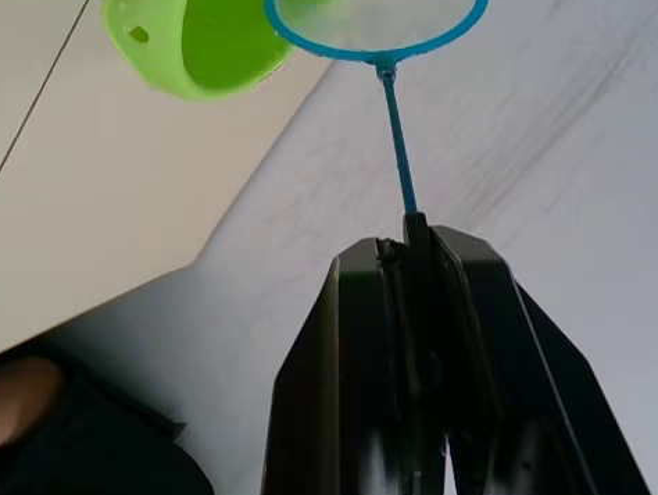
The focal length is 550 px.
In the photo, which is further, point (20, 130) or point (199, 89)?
point (20, 130)

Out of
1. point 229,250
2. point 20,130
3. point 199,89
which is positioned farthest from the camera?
point 229,250

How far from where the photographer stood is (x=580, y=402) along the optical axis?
0.198 feet

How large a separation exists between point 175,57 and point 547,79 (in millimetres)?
486

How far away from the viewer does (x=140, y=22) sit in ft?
0.56

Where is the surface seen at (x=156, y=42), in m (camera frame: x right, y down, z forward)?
(-0.055, -0.065, 0.175)

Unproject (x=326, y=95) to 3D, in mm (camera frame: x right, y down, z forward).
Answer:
(-2, -179, 641)

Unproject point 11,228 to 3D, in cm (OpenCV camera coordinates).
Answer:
(-20.9, -1.2, 36.8)

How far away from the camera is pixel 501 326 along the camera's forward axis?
0.06 metres

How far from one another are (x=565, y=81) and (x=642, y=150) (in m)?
0.11

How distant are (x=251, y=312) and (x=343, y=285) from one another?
741 mm

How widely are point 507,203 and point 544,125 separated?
0.09 meters

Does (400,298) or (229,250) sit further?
(229,250)

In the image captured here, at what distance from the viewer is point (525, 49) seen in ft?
1.83

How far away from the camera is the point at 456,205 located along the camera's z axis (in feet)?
2.05

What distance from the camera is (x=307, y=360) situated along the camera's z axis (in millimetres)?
66

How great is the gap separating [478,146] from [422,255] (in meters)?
0.55

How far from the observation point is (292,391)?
64mm

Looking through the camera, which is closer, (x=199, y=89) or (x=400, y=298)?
(x=400, y=298)

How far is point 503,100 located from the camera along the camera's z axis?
57.9 centimetres

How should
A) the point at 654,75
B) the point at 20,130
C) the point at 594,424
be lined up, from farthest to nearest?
the point at 654,75, the point at 20,130, the point at 594,424

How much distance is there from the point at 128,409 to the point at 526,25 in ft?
2.68

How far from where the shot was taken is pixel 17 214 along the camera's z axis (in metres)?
0.36
